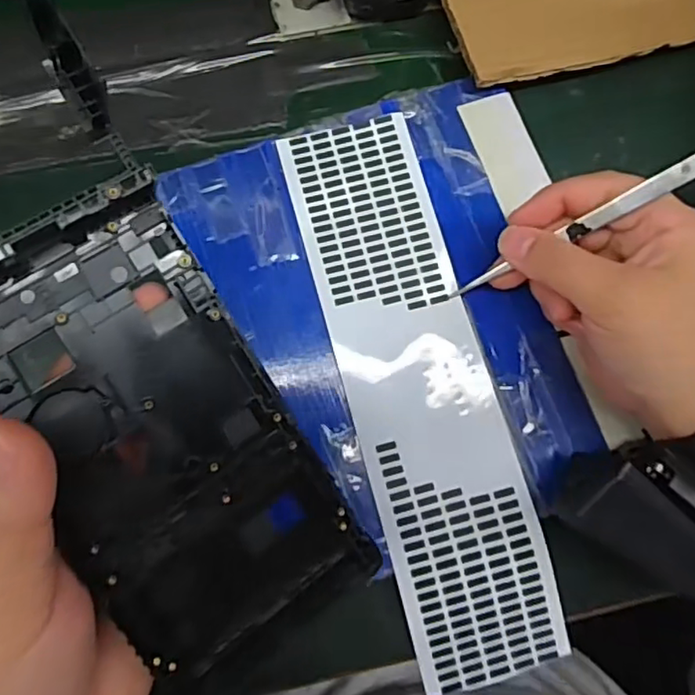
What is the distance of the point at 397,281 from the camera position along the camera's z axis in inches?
11.32

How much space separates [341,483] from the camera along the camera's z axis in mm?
278

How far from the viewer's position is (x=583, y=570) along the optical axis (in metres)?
0.288

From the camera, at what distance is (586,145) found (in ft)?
1.046

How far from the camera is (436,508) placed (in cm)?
28.0

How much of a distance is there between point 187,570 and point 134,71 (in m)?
0.243

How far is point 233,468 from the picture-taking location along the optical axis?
0.196m

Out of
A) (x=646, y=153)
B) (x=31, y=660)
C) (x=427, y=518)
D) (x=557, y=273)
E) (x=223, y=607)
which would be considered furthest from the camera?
(x=646, y=153)

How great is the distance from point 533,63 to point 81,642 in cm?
31.2

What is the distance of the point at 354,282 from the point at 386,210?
0.039 metres

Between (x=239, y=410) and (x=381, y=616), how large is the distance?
13.0 cm

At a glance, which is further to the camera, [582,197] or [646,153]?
[646,153]

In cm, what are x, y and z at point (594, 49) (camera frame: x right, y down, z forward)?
(13.2, -16.2, 31.8)

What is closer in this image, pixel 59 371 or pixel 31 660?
pixel 31 660

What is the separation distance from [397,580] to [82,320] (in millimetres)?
174

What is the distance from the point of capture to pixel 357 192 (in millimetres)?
288

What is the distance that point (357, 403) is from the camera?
279mm

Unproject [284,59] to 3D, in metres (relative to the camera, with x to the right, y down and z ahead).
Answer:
(-0.034, -0.156, 0.302)

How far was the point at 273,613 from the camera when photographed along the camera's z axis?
20.6 cm

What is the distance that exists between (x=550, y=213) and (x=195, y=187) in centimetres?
16.3

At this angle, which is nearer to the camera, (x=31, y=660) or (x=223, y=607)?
(x=31, y=660)

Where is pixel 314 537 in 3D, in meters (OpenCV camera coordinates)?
(-0.012, 0.059, 0.208)

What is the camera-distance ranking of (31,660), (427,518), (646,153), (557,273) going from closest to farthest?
(31,660), (557,273), (427,518), (646,153)
